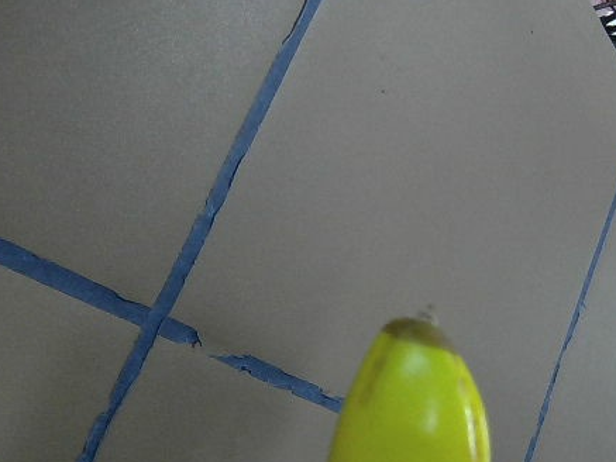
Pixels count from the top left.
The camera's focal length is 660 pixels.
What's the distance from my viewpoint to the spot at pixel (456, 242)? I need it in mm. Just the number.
473
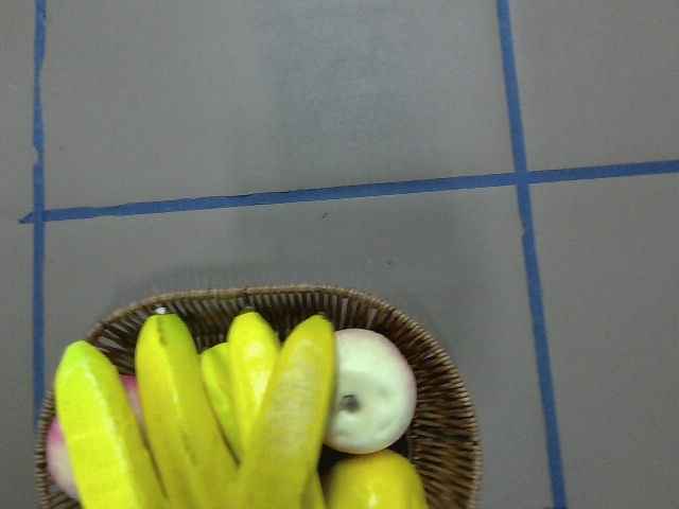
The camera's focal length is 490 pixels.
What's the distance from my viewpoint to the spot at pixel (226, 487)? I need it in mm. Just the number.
298
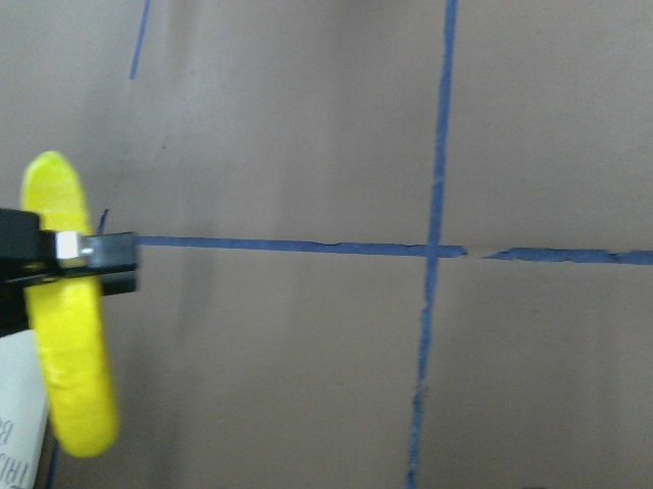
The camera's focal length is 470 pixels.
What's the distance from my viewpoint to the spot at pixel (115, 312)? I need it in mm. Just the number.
527
